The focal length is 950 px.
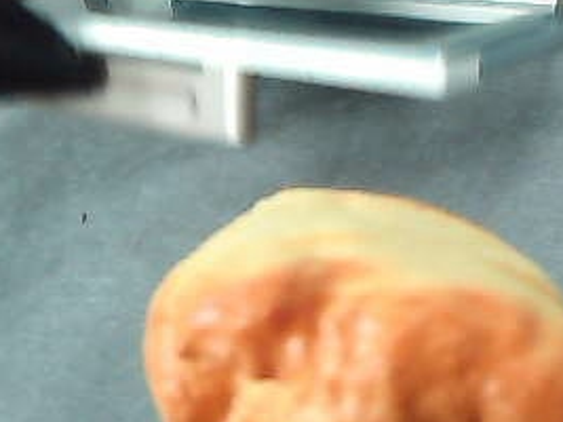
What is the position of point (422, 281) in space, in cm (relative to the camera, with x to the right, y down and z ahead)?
(1.3, 0.6, 8.4)

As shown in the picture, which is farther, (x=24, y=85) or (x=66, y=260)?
(x=66, y=260)

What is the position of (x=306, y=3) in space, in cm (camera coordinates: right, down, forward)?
(1.3, -10.3, 47.2)

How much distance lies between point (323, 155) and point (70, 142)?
17.6 centimetres

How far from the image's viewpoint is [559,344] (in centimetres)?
8.2

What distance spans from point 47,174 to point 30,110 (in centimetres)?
5.5

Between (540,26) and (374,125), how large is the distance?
11.2 centimetres

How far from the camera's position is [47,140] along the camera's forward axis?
1.888ft

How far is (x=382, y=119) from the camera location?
450 millimetres

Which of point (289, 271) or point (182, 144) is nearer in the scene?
point (289, 271)

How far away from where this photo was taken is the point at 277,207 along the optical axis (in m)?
0.103

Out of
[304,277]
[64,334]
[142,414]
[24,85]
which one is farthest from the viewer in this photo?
[64,334]

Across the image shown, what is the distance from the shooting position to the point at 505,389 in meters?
0.079

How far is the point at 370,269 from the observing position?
0.087 meters

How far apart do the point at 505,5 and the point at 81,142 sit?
26.9 cm

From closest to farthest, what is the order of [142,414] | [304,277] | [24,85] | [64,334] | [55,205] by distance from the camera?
1. [304,277]
2. [24,85]
3. [142,414]
4. [64,334]
5. [55,205]

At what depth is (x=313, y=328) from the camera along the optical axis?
83mm

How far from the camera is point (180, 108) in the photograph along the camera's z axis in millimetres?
334

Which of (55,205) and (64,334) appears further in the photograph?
(55,205)

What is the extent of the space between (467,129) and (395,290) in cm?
35.1

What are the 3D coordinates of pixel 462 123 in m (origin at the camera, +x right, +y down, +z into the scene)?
(0.082, -0.040, 0.426)

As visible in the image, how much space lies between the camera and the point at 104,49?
333 millimetres
